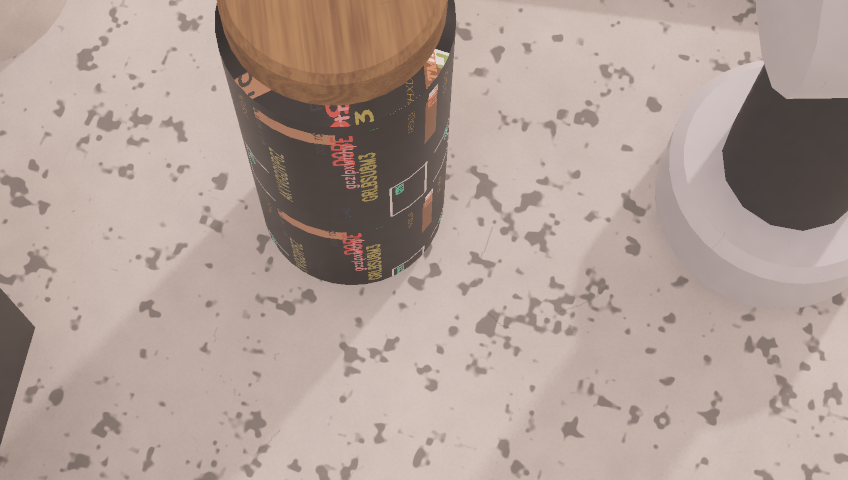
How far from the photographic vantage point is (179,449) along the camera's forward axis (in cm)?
44.5

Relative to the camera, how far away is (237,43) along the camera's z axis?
0.328 meters

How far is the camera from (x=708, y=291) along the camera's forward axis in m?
0.465

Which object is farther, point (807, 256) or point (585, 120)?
point (585, 120)

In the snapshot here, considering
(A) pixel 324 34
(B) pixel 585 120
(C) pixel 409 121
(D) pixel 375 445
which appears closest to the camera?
(A) pixel 324 34

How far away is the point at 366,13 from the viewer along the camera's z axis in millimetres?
329

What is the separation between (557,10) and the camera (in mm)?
501

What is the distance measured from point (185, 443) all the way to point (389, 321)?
0.077 metres

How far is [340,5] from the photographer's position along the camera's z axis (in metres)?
0.330

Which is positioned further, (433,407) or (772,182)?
(433,407)

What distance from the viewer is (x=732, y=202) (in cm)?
43.9

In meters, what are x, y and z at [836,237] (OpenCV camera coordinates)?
(0.129, -0.001, 0.435)

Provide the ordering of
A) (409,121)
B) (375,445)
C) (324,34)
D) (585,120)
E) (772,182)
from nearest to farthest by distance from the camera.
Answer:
(324,34)
(409,121)
(772,182)
(375,445)
(585,120)

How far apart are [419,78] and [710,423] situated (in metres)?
0.174

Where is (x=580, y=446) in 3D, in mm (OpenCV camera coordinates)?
(50, 66, 447)

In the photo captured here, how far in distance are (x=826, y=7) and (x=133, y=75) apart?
26.5 cm

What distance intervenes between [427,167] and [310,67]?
78 millimetres

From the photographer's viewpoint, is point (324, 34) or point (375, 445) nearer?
point (324, 34)

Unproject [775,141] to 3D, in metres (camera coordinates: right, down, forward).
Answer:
(0.100, -0.028, 0.396)

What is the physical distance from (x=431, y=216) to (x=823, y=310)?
0.137 meters

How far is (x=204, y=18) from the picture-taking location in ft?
1.635

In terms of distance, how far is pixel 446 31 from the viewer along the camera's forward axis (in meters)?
0.348
